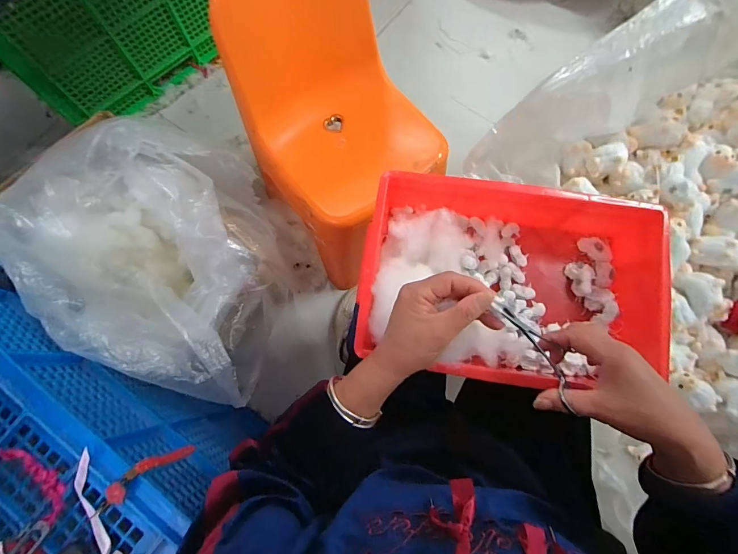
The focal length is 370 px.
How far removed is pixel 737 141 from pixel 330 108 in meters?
0.949

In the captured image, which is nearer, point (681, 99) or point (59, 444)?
point (59, 444)

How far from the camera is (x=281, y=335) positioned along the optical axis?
0.971m

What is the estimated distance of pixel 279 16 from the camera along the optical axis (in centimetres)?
63.2

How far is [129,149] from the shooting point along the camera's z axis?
0.679m

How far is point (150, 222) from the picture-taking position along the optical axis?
29.40 inches

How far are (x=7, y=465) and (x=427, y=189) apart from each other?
601 mm

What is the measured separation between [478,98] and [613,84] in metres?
0.649

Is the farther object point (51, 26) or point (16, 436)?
point (51, 26)

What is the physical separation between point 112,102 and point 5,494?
3.359 ft

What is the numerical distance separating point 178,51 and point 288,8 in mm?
657

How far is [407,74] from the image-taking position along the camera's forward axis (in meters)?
1.352

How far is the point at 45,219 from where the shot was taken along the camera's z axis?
2.020ft

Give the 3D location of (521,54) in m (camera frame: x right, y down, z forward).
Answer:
(0.501, -0.727, 1.206)

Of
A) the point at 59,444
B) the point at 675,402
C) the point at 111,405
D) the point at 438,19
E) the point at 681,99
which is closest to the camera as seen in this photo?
the point at 675,402

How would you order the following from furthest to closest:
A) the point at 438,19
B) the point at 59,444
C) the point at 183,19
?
the point at 438,19, the point at 183,19, the point at 59,444

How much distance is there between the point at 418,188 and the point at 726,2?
0.656m

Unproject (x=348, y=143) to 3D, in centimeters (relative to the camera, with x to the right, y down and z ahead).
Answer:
(-4.5, -28.9, 79.6)

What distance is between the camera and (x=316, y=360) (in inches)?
38.48

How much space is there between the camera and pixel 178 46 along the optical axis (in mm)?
1079

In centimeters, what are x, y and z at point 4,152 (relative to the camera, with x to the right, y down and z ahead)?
(-110.0, -37.4, 111.1)

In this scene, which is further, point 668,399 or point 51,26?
point 51,26

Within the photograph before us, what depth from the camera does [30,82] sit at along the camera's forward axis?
0.903 m
